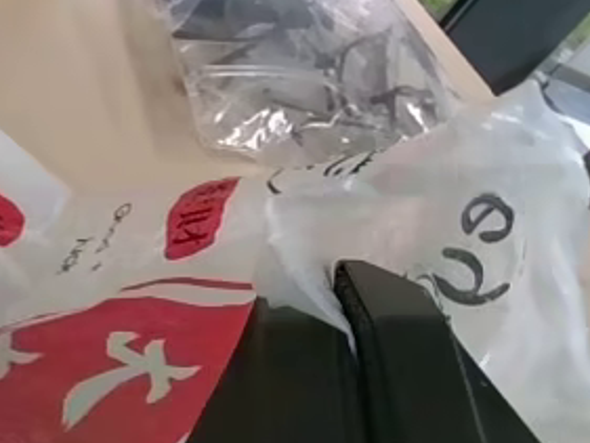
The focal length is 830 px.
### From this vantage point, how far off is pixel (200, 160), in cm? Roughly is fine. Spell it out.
Thirty-eight centimetres

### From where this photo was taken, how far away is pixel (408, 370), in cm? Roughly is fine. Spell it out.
Seven centimetres

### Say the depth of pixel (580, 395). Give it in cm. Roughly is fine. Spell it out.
Twelve centimetres

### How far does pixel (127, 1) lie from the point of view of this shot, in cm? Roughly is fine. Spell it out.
Forty-four centimetres

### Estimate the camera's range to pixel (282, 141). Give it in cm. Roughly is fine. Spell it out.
Forty centimetres

